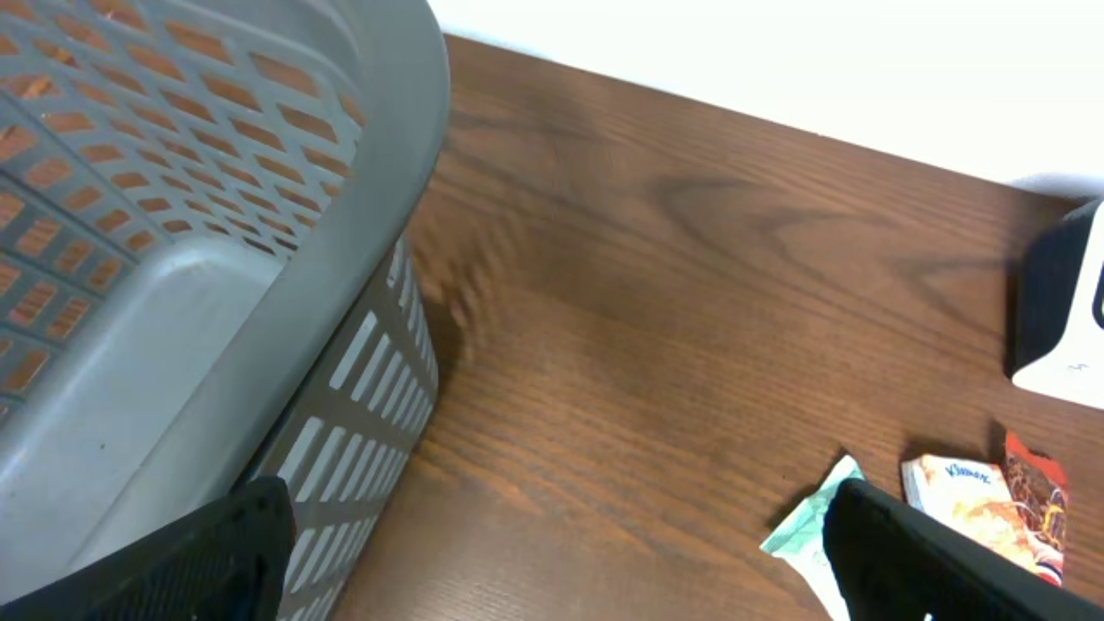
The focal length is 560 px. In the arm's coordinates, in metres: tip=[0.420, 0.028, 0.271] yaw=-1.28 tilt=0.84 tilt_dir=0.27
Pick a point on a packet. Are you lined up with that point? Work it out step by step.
Packet: at (1032, 473)
Going straight down, the gripper lands at: (540, 529)
Offset right in the image ≈ 0.307 m
Offset up in the image ≈ 0.035 m
Image right, in the arm's axes = (cos(yaw), sin(yaw)) = (cos(-1.28), sin(-1.28)) = (0.287, -0.958)
Image up, in the arm's axes = (-sin(yaw), cos(yaw)) = (0.958, 0.287)
Move = offset right * image right + offset up * image up = 0.307 * (0.287, -0.958) + 0.035 * (0.958, 0.287) = (0.122, -0.284) m
Goal = tip + move = (0.420, 0.028) + (0.122, -0.284) = (0.542, -0.256) m
Length of the move = sqrt(0.122^2 + (-0.284)^2) = 0.309 m
Lined up (within 0.02 m)? 0.309 >= 0.02, so no
